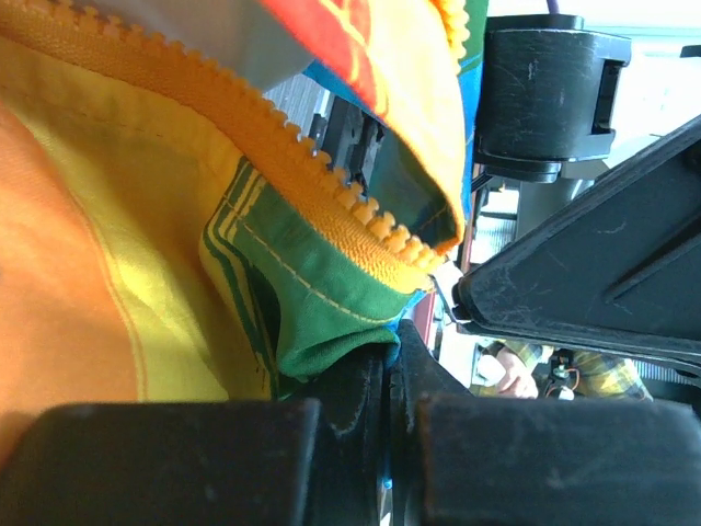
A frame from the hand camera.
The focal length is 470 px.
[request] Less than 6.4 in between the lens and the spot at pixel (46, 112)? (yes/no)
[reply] yes
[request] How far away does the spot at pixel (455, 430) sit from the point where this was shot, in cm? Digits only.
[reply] 3.3
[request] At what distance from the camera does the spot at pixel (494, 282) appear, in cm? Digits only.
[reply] 10.9
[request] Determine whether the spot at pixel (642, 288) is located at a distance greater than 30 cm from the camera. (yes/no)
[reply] no
